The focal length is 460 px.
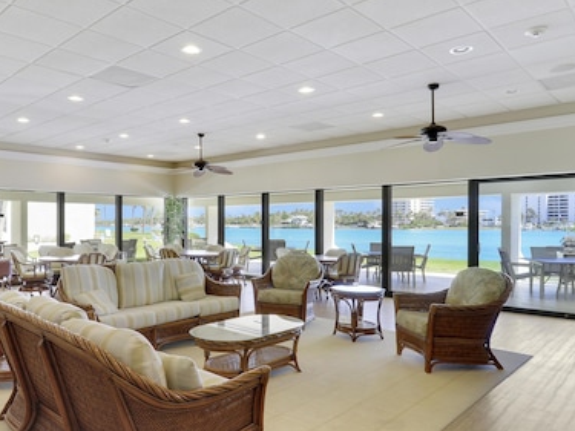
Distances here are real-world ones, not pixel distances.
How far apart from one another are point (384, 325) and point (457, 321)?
2110mm

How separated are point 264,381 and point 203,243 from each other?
10.5 m

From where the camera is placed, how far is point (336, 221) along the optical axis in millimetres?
10567

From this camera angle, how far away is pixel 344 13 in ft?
13.2

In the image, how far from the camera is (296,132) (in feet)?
30.3

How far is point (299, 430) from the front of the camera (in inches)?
131

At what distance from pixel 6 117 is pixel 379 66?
6009 mm

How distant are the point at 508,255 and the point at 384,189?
251 centimetres

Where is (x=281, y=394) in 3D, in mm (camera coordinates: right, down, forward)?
(-67, 1562, 3990)

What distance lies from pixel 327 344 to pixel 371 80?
3.32 m

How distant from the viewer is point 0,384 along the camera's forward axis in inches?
153

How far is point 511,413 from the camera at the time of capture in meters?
3.84

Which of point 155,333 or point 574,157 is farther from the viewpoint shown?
point 574,157

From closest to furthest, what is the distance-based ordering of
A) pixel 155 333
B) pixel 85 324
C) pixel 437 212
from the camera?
pixel 85 324 → pixel 155 333 → pixel 437 212

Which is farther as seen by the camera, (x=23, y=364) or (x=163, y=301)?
(x=163, y=301)

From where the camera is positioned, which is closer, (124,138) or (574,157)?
(574,157)

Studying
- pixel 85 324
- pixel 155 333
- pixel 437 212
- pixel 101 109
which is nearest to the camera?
pixel 85 324

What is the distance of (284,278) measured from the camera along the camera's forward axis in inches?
268

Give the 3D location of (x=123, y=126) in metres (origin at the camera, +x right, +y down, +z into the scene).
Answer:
(-3.02, -1.63, 8.17)

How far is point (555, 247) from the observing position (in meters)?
7.91

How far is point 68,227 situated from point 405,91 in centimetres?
864

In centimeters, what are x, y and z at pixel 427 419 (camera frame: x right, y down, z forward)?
(105, 156, 363)

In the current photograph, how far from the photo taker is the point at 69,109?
6.88 meters
